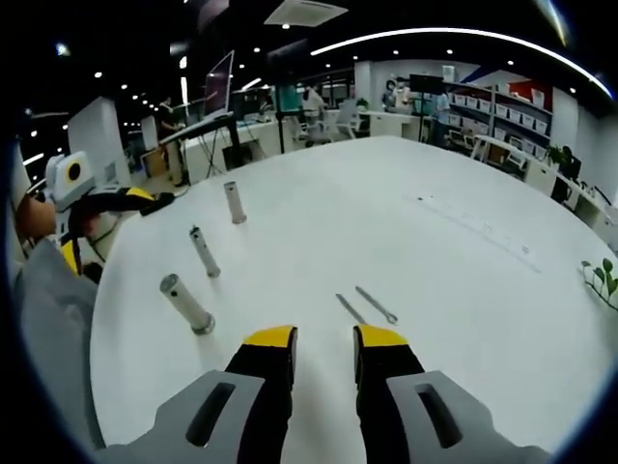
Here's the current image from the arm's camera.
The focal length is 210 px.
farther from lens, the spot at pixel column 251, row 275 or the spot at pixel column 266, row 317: The spot at pixel column 251, row 275
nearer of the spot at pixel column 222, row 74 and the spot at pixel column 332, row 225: The spot at pixel column 332, row 225
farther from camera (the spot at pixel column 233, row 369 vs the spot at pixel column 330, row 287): The spot at pixel column 330, row 287
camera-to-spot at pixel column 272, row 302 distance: 18.7cm
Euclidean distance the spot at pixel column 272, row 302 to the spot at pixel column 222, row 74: 77.0cm
